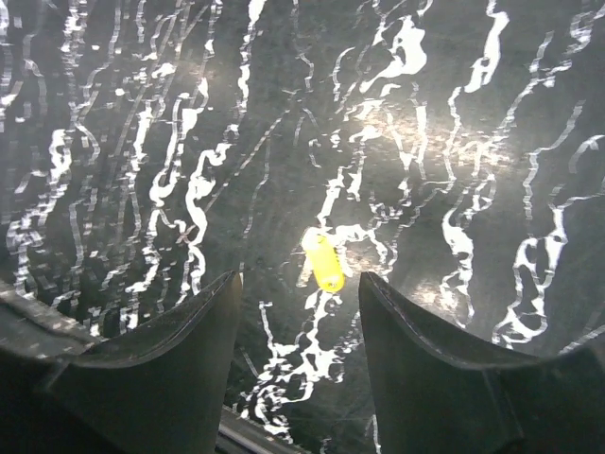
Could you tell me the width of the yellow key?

2.2 cm

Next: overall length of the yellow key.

5.7 cm

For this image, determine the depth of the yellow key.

30.5 cm

